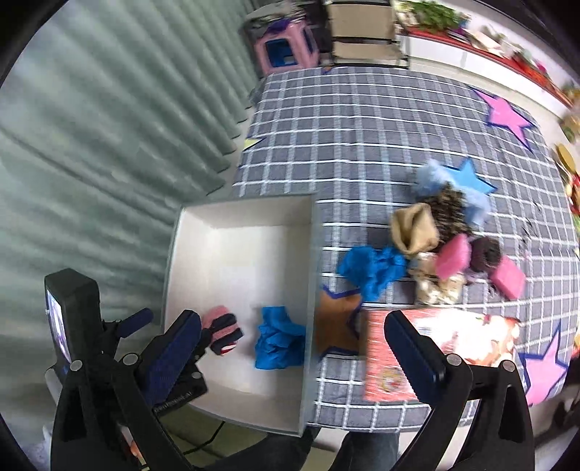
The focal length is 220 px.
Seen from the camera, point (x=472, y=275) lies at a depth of 0.24m.
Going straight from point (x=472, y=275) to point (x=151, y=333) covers 1.04m.
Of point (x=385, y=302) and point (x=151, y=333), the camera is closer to point (x=385, y=302).
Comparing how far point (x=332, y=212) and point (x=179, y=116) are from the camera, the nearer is point (x=332, y=212).
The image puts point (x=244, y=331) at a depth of 0.32m.
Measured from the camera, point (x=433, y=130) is 0.33m away.
